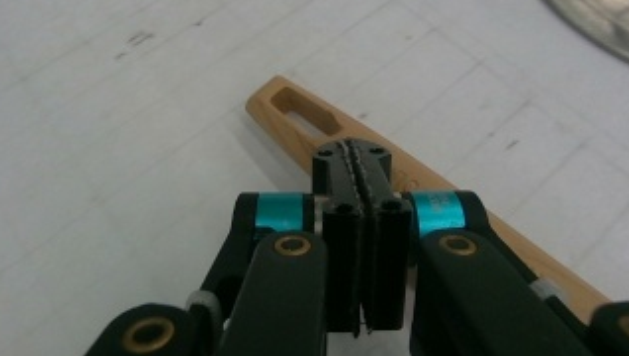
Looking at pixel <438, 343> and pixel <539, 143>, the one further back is pixel <539, 143>.
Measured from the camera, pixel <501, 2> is 15.0 cm away.
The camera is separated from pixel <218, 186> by 12.3 cm.
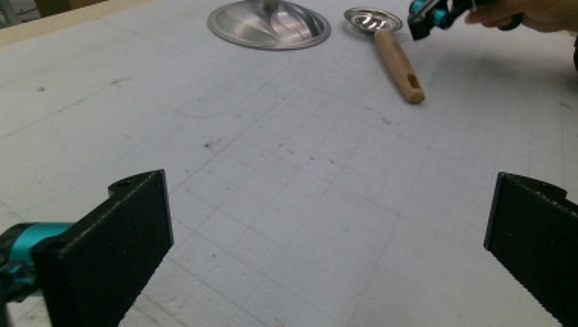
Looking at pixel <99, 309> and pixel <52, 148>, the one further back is pixel <52, 148>.
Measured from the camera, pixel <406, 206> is 21.4 cm away.
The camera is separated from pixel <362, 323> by 15.4 cm.
